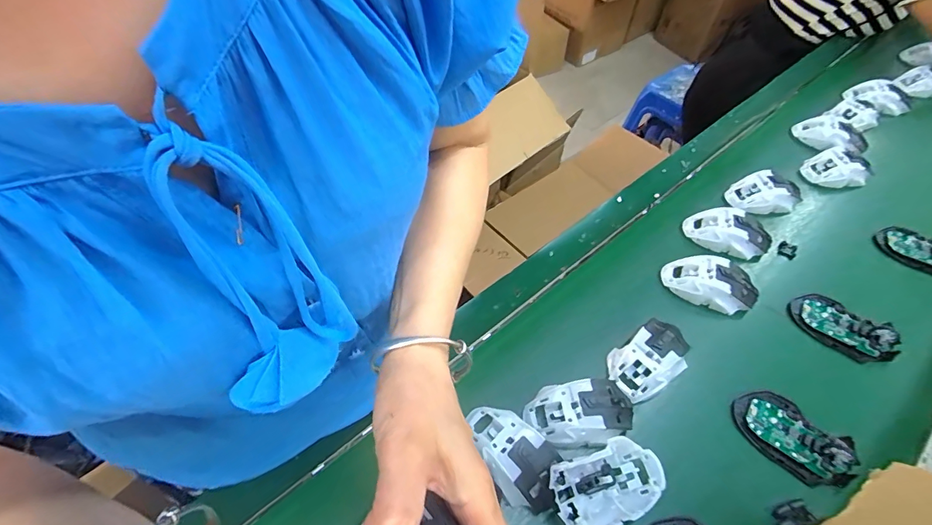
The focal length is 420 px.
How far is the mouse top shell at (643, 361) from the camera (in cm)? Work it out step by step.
Opposite edges: (617, 386), (680, 332)
Actual size ≈ 9.7 cm
Size in the image = √((680 − 617)² + (386 − 332)²) = 83 px
Depth = focal length × actual size ÷ size in the image = 420 × 9.7 ÷ 83 = 49.1 cm
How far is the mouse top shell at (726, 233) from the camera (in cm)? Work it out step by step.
Opposite edges: (684, 219), (771, 243)
Actual size ≈ 13.0 cm
Size in the image = √((771 − 684)² + (243 − 219)²) = 90 px
Depth = focal length × actual size ÷ size in the image = 420 × 13.0 ÷ 90 = 60.7 cm
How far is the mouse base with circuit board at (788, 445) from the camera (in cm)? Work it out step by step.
Opposite edges: (732, 401), (856, 477)
Actual size ≈ 15.4 cm
Size in the image = √((856 − 732)² + (477 − 401)²) = 145 px
Depth = focal length × actual size ÷ size in the image = 420 × 15.4 ÷ 145 = 44.6 cm
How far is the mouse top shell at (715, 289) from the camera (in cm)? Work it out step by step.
Opposite edges: (662, 266), (758, 296)
Actual size ≈ 13.2 cm
Size in the image = √((758 − 662)² + (296 − 266)²) = 101 px
Depth = focal length × actual size ÷ size in the image = 420 × 13.2 ÷ 101 = 54.9 cm
